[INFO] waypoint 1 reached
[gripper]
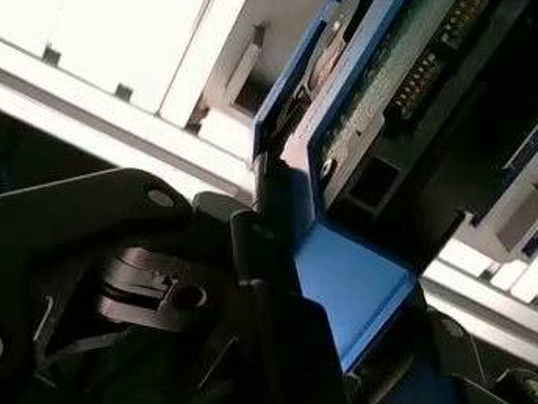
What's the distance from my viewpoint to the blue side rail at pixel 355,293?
about 125mm

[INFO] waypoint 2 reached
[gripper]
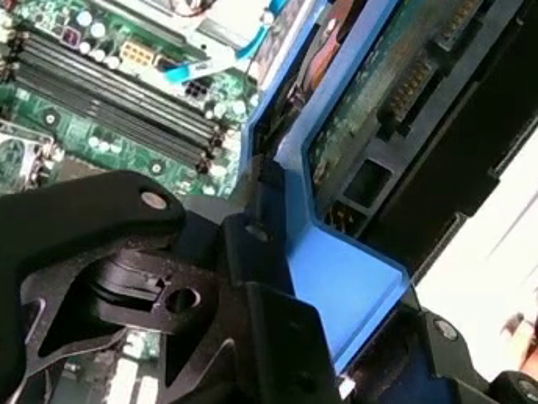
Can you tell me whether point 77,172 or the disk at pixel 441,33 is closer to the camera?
the disk at pixel 441,33

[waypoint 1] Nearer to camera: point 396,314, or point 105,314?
point 105,314

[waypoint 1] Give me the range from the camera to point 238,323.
about 94mm

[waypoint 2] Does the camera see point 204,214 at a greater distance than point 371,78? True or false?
false

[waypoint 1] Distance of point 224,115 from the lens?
about 333mm

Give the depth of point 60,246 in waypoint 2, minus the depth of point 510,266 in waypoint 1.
-288mm

